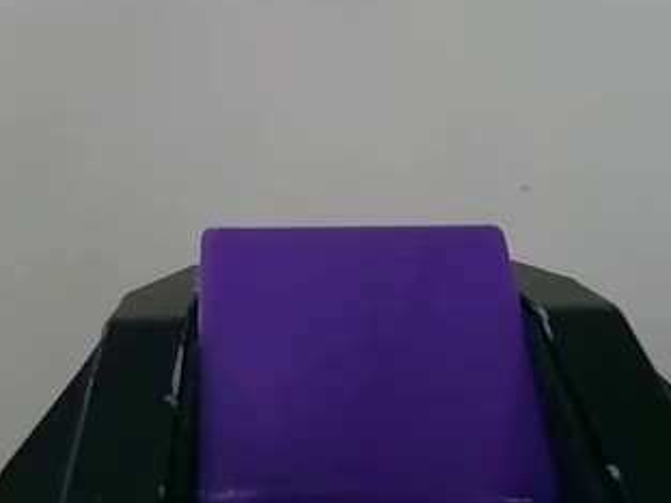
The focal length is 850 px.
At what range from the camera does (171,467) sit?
59mm

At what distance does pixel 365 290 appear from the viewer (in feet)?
0.24

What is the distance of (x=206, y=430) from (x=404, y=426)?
0.01 m

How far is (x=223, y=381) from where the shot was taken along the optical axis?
68 mm

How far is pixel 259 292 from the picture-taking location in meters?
0.07

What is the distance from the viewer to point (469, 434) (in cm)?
6.7

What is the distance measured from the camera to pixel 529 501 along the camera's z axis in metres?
0.07

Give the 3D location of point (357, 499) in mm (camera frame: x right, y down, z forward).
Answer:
(1, 18, 63)

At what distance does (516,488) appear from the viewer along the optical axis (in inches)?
2.60

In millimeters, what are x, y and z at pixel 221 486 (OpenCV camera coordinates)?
(-9, 18, 64)

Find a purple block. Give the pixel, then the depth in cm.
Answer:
(357, 396), 6.8 cm

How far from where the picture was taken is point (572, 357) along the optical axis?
6.8cm
